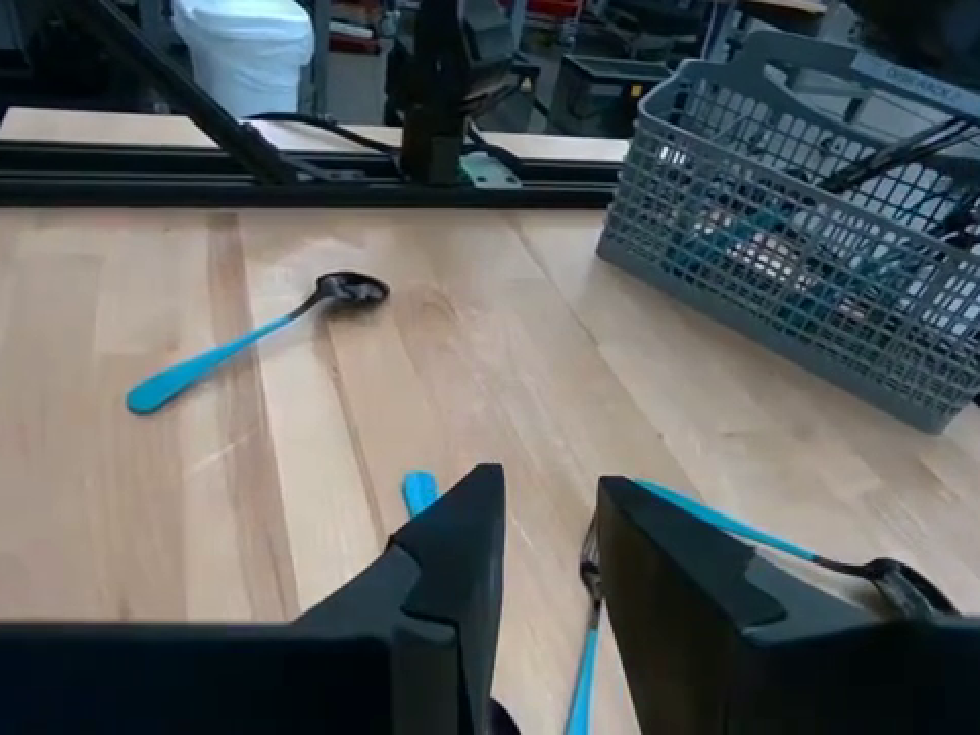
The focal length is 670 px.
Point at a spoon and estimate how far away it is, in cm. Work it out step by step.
Pixel: (354, 288)
Endpoints: (127, 396), (373, 278)
Span in pixels = √((373 − 127)² + (396 − 278)²) = 273 px
Real span ≈ 18.4 cm
Depth = focal length × real span ÷ span in pixels = 670 × 18.4 ÷ 273 = 45.2 cm
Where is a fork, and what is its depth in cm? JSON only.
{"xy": [580, 693], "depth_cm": 28.7}
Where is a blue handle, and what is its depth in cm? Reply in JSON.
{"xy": [168, 384], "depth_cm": 37.3}
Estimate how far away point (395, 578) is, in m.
0.066
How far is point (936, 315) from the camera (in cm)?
45.4
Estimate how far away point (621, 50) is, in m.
3.466
